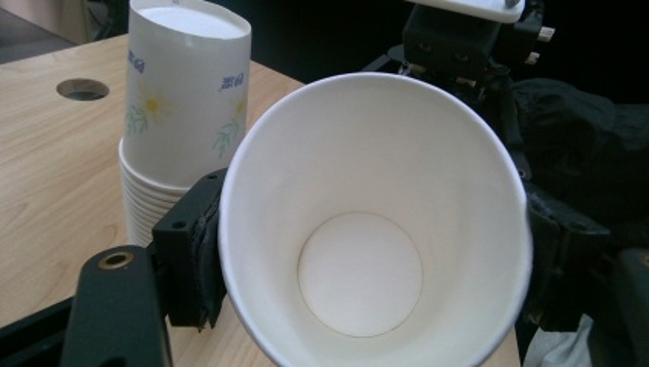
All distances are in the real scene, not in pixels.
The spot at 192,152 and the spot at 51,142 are 9.1 in apart.
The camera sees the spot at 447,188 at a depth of 3.6 in.
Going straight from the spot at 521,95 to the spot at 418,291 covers 9.0 in.
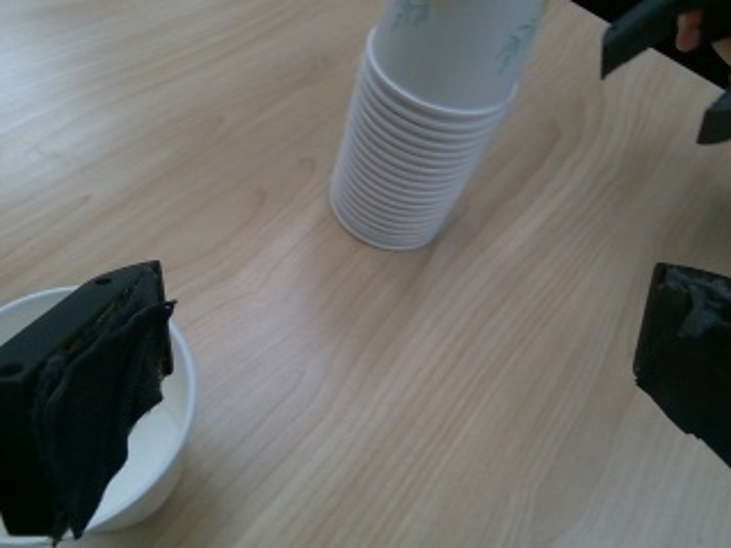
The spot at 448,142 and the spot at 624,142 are 9.9 in apart.
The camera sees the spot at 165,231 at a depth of 10.4 in.
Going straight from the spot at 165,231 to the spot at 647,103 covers 16.4 in.
